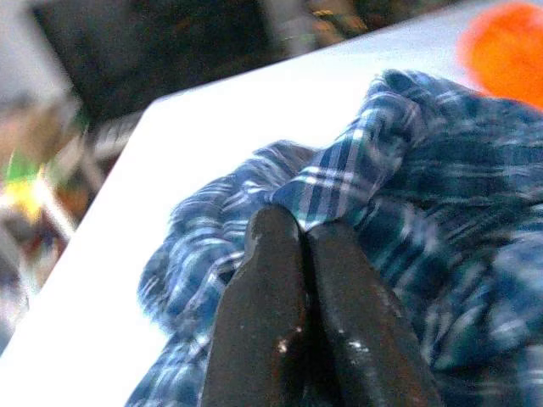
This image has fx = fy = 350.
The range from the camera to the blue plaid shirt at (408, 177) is 111 mm.
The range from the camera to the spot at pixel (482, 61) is 348 mm.
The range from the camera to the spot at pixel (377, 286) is 61 mm.
